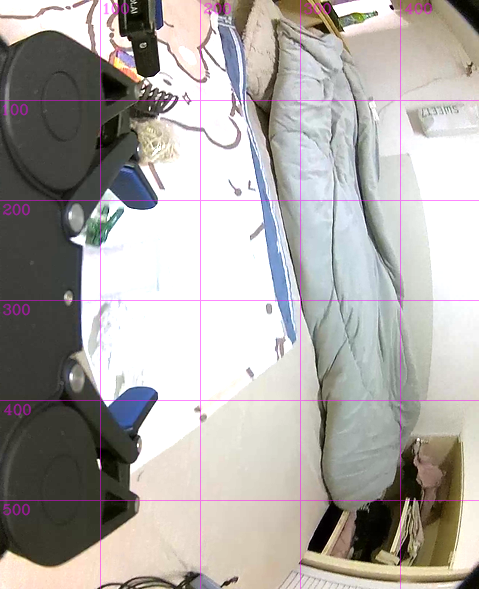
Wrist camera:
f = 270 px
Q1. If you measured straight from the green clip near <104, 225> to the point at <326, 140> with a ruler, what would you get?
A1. About 72.3 centimeters apart.

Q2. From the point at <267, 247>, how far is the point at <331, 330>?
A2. I get 32.9 centimeters.

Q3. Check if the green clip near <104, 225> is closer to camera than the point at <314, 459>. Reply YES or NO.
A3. YES

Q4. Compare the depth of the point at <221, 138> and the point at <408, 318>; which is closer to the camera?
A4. Looks like the point at <221, 138>.

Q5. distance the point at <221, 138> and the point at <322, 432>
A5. I get 91.7 centimeters.

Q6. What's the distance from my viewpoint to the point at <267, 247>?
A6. I'd say 57.6 centimeters.

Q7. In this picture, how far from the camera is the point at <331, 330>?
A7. I'd estimate 73.1 centimeters.

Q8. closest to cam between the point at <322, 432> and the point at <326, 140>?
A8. The point at <326, 140> is the nearer one.

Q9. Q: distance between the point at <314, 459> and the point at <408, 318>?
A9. It's about 73.9 centimeters.

